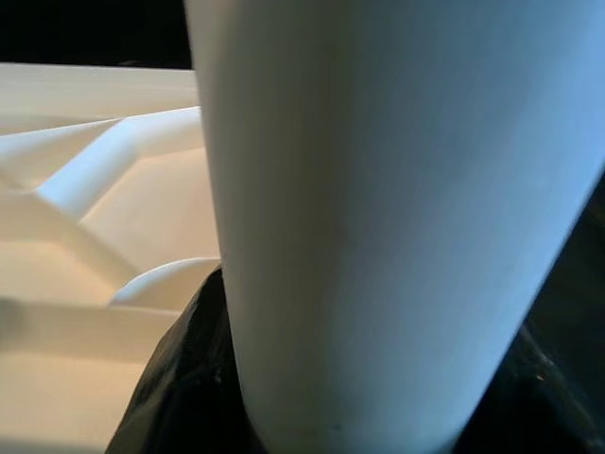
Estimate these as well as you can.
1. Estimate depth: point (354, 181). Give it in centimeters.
Its depth is about 4.3 centimeters.
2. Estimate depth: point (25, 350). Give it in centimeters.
Its depth is about 14.8 centimeters.
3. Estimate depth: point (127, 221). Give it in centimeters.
Its depth is about 19.9 centimeters.
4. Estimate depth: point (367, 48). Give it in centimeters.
Its depth is about 3.7 centimeters.
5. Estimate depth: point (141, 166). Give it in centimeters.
Its depth is about 25.4 centimeters.
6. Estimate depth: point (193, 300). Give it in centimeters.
Its depth is about 7.1 centimeters.
